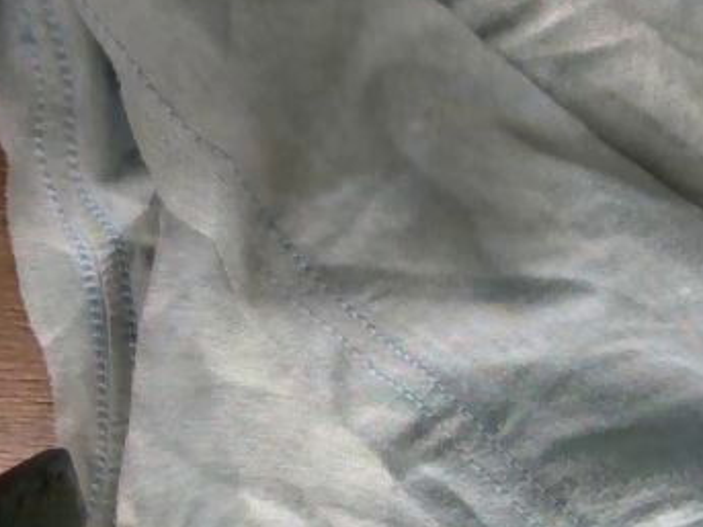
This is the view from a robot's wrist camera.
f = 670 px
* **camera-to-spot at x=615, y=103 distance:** 12 centimeters
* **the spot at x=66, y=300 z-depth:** 14 centimeters
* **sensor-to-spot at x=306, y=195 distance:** 13 centimeters
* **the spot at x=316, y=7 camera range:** 12 centimeters
